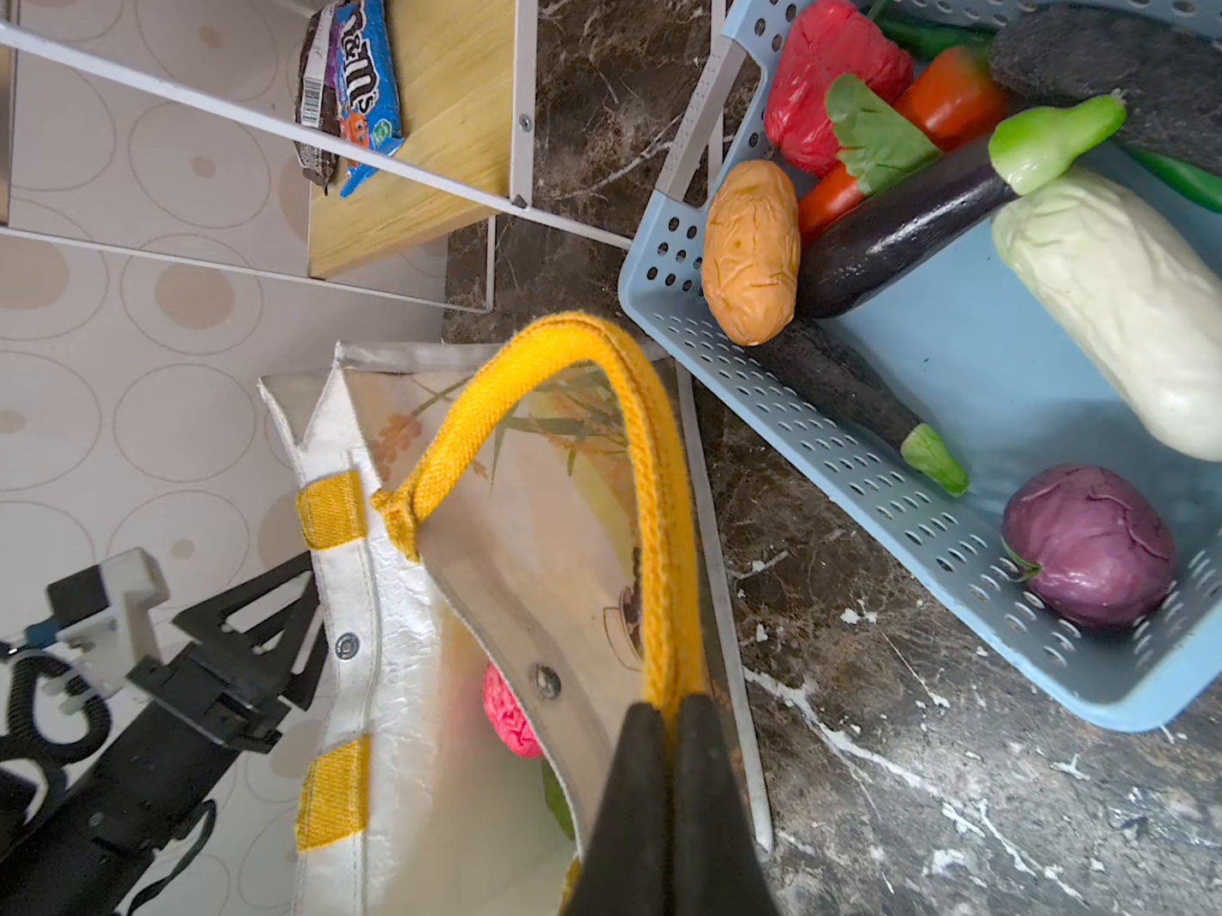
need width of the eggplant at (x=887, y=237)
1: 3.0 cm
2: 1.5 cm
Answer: 1
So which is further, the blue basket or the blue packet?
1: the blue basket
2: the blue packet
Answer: 2
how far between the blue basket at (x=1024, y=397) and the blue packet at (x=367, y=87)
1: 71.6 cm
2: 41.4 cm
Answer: 2
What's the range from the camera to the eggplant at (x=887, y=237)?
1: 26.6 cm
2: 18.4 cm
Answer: 1
